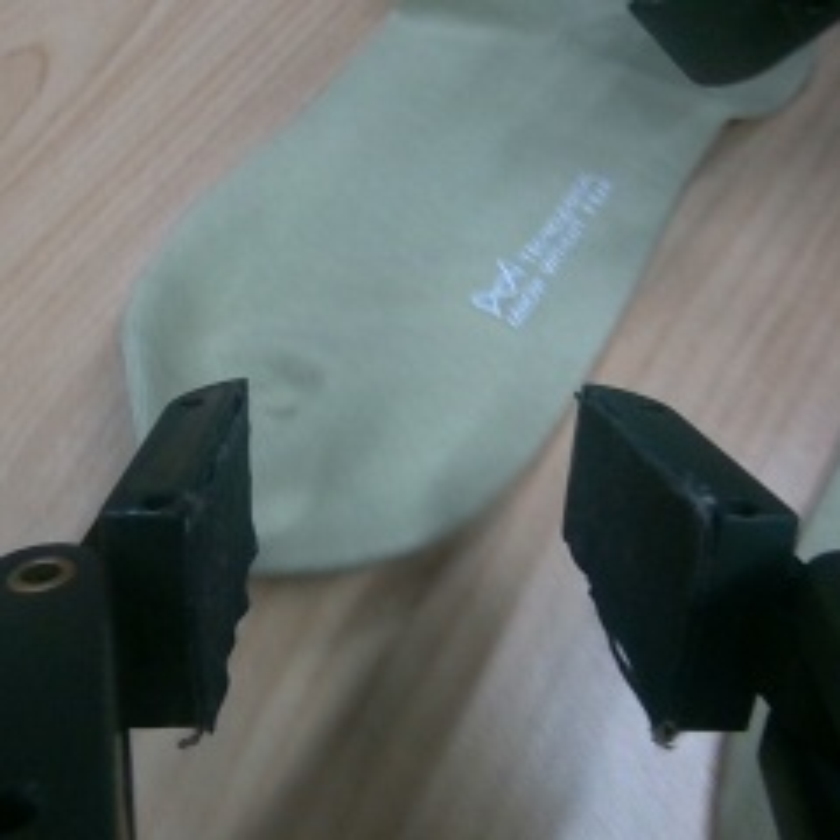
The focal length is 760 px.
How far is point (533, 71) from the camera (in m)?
0.175
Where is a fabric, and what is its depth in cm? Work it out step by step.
Pixel: (397, 271)
Edges: (282, 135), (589, 355)
Apparent span = √((589 - 282)² + (355 - 135)²) = 378 px
Physical span ≈ 7.9 cm
Depth = focal length × physical span / apparent span = 760 × 7.9 / 378 = 15.9 cm
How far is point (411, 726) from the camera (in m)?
0.113
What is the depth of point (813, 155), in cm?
16.7
